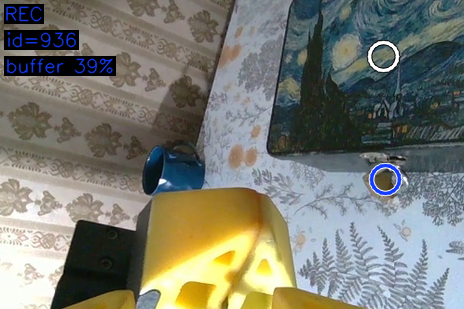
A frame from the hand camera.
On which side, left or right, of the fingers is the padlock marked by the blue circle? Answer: right
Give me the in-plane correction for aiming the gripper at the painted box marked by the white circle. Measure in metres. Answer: 0.140 to the right, 0.032 up
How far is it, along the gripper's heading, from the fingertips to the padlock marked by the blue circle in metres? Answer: 0.211
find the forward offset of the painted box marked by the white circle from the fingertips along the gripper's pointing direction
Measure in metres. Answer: 0.214
